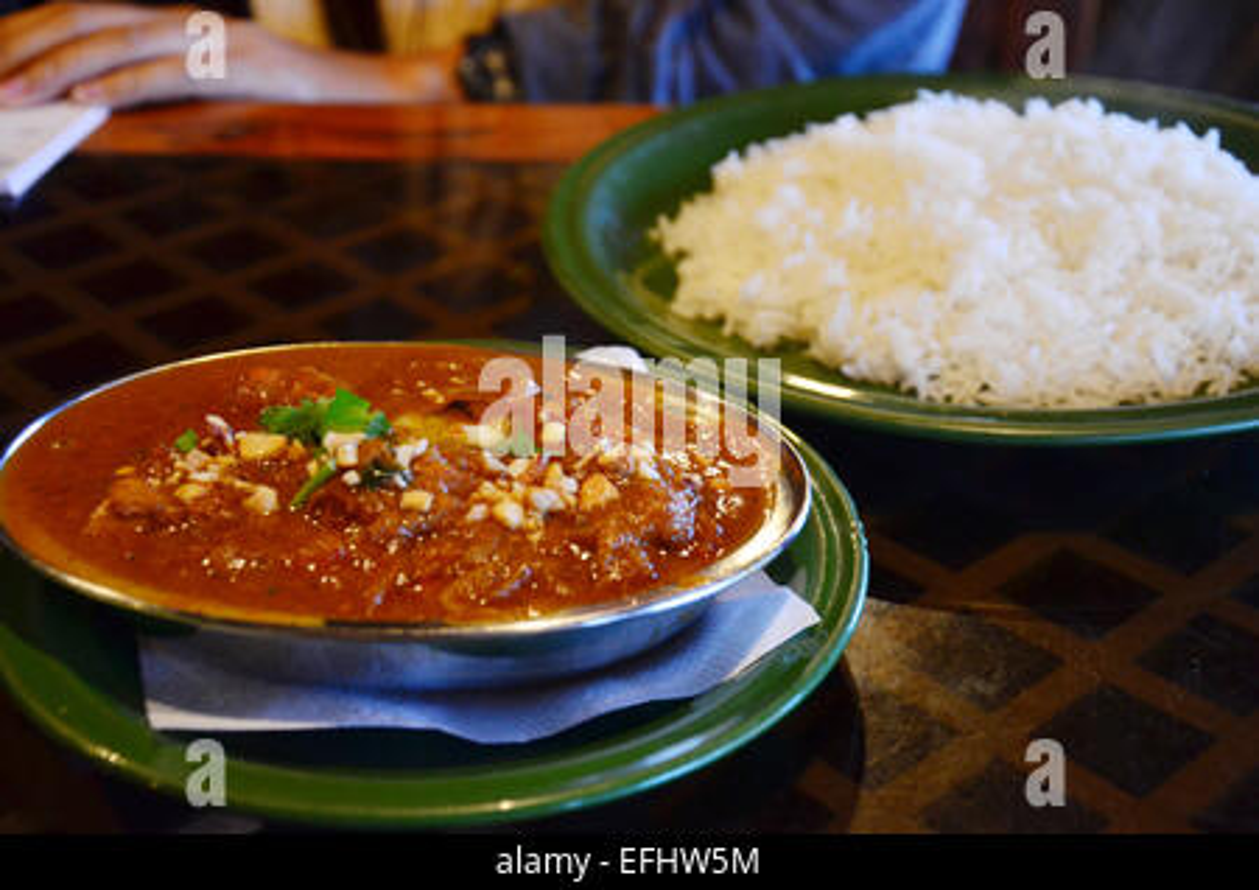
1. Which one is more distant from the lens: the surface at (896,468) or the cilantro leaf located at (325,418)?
The surface at (896,468)
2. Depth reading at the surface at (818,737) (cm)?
43.0 cm
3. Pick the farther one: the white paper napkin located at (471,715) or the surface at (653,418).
The surface at (653,418)
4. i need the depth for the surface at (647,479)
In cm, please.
43.7 cm
